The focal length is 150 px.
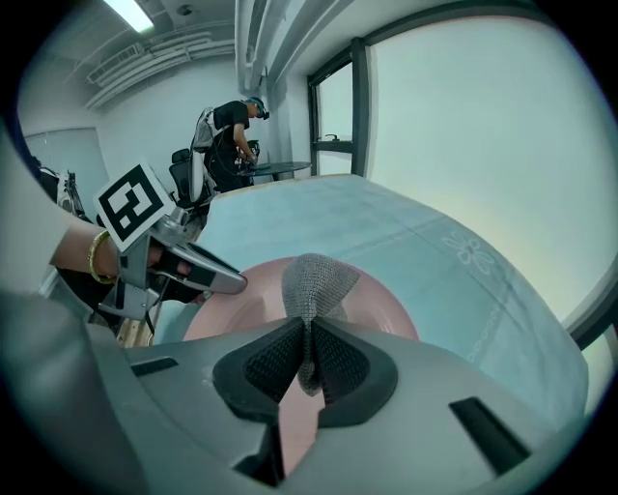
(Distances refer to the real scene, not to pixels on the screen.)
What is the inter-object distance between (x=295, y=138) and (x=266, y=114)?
46.1cm

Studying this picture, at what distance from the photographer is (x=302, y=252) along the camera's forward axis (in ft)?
0.917

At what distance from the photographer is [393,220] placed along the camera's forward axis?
0.363 m

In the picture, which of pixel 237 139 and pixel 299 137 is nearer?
pixel 237 139

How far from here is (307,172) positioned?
1.891 meters

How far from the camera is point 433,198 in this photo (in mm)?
654

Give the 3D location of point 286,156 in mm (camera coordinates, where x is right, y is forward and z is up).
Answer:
(-322, 1926, 1320)

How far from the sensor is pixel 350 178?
0.722 metres

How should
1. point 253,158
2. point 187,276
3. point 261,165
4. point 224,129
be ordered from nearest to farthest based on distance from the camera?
point 187,276, point 224,129, point 253,158, point 261,165

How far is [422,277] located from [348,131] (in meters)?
1.453

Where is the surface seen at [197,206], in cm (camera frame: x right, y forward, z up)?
(-183.1, 203.5, 66.4)

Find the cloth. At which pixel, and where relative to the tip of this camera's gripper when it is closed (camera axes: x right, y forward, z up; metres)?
[314,278], offset (0.012, 0.007, 0.027)

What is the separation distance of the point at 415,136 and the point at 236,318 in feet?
3.620

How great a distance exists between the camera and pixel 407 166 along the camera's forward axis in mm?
742

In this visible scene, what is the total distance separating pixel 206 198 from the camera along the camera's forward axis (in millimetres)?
2033

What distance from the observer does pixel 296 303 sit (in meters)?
0.109

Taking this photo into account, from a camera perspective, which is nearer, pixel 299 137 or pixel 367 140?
pixel 367 140

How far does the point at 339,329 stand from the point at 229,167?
57.86 inches
